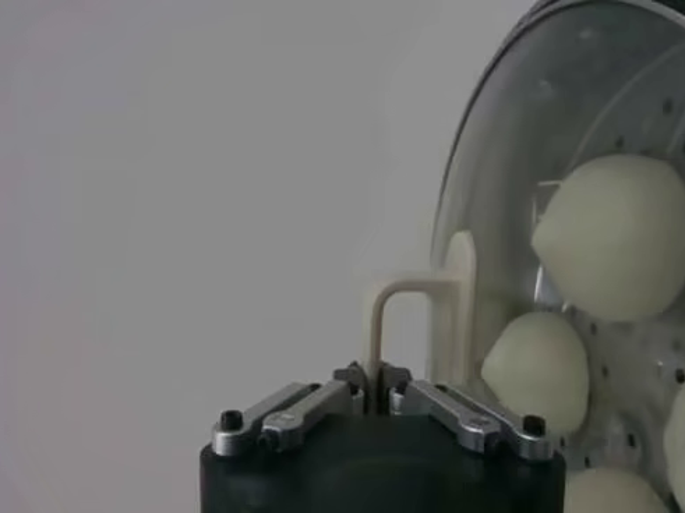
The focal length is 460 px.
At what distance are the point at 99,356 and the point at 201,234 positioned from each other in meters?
0.175

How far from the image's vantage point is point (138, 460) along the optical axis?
0.516 m

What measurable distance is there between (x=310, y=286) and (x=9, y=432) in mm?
369

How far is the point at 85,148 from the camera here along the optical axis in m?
0.473

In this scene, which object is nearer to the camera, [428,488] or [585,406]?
[428,488]

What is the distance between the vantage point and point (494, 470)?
14.0 cm

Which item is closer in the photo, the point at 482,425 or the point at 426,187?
the point at 482,425

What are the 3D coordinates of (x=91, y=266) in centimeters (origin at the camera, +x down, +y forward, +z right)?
(1.1, 49.1, -26.7)

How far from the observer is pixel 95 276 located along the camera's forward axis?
493 millimetres

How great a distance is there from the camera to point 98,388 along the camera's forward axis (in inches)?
19.93

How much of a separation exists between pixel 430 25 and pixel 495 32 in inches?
2.76

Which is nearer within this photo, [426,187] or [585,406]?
[585,406]

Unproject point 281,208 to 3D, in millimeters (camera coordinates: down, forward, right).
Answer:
(-51, 491, -65)

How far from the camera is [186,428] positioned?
0.514 meters

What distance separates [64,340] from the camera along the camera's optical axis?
498 millimetres

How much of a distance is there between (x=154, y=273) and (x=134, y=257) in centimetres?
2.7

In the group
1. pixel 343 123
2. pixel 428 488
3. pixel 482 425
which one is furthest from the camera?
pixel 343 123

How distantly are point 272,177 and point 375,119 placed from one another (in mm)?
125

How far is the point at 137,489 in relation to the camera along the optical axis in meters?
0.519

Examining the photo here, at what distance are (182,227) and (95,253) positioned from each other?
0.313 ft

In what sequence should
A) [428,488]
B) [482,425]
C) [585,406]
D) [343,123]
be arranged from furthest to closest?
[343,123], [585,406], [482,425], [428,488]

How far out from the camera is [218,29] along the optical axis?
465 millimetres

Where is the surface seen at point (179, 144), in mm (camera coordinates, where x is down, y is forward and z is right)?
(-116, 479, -169)
